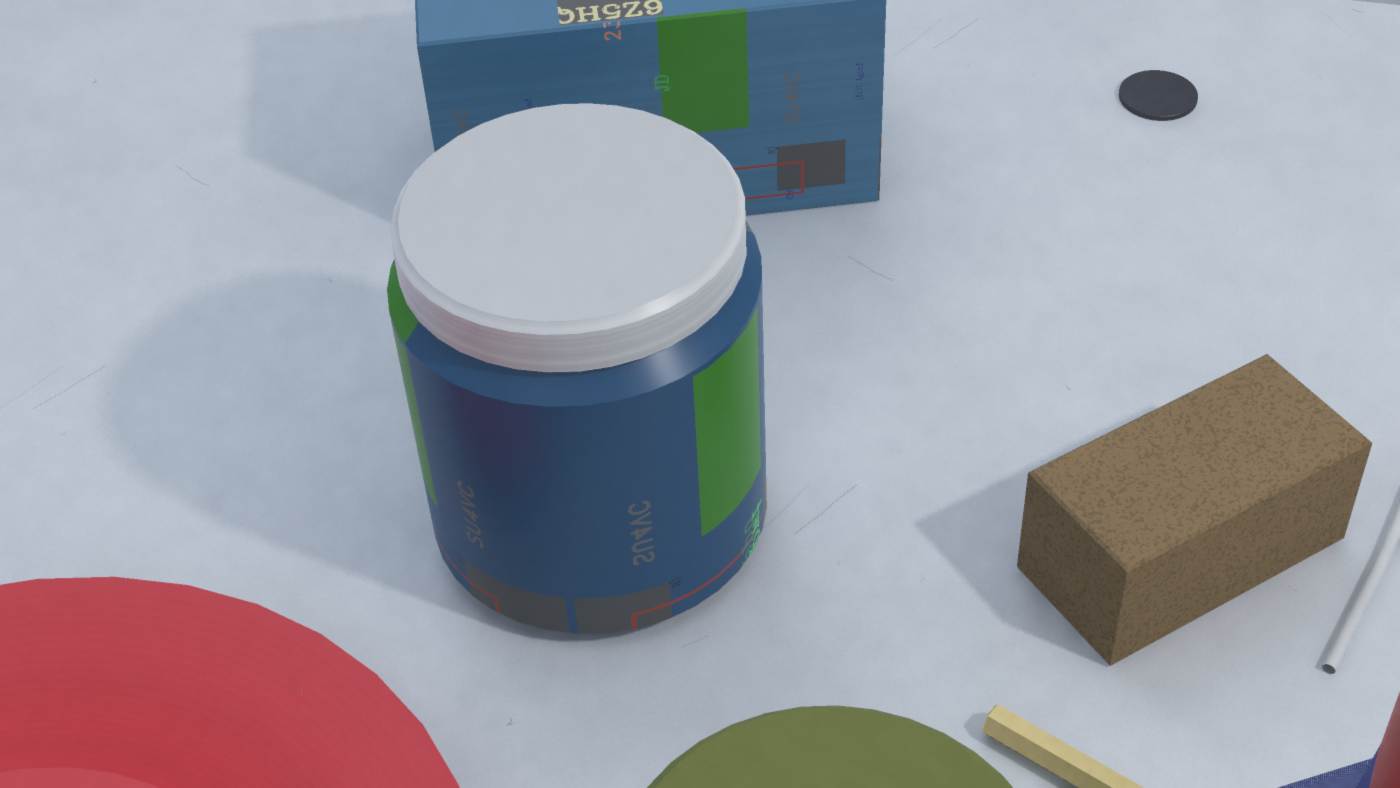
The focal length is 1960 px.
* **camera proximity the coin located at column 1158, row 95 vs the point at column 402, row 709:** The point at column 402, row 709
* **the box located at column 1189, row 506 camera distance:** 45.9 centimetres
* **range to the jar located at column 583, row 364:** 41.8 centimetres
